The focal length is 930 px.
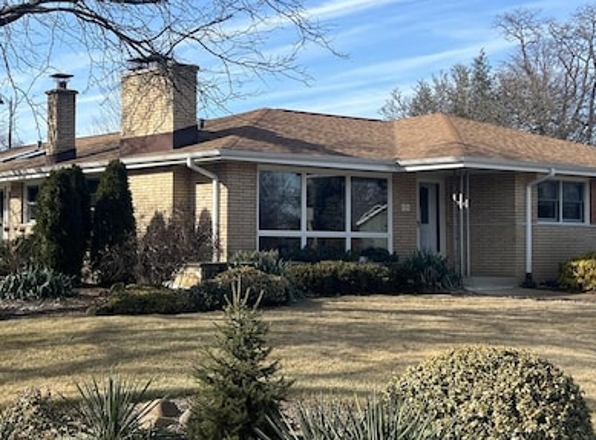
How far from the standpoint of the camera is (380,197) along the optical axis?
69.7ft

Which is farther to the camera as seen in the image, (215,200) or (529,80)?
(529,80)

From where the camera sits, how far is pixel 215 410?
637 centimetres

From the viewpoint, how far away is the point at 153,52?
501 inches

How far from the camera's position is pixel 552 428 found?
5913 millimetres

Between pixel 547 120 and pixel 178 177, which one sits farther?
pixel 547 120

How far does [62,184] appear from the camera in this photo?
17669mm

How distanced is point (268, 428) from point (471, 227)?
1664 centimetres

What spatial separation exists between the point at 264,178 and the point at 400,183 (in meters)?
3.62

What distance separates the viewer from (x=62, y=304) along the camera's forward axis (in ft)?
48.8

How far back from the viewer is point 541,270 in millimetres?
22094

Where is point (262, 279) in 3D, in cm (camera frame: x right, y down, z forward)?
(-57, 96, 1492)

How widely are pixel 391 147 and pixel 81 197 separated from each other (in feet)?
25.9

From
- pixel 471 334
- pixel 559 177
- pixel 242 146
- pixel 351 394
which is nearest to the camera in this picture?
pixel 351 394

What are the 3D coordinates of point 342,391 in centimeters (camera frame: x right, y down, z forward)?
(41, 160, 875)

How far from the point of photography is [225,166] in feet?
62.0

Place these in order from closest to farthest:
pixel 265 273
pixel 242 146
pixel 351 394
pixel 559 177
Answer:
pixel 351 394 → pixel 265 273 → pixel 242 146 → pixel 559 177

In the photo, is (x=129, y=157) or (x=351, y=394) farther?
(x=129, y=157)

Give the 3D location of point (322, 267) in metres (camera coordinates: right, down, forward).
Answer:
(0.46, 0.89, 17.52)

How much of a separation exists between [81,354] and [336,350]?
2931mm

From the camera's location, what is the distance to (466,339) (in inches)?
464

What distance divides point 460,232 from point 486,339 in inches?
423

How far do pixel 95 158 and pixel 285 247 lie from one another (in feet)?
18.7
